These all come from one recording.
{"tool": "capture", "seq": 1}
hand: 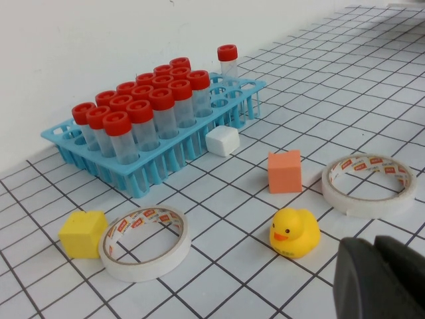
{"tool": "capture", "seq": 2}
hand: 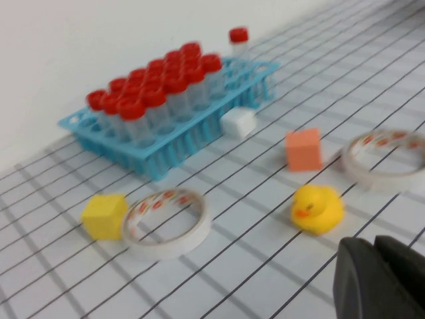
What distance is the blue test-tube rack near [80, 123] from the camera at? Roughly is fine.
0.57 m.
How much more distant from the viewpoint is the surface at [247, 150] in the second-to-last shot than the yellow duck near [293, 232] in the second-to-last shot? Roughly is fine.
0.20 m.
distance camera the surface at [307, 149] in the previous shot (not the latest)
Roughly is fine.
0.56 m.
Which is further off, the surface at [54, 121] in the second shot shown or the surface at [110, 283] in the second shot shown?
The surface at [54, 121] in the second shot shown.
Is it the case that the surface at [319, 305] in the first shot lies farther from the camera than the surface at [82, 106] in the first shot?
No.
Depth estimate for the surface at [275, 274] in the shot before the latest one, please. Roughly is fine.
0.38 m.
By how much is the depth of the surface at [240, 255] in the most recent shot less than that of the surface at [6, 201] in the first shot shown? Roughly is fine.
0.17 m.
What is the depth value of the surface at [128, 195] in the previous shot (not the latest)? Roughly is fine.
0.52 m.
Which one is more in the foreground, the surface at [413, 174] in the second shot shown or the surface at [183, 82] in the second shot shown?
The surface at [413, 174] in the second shot shown.
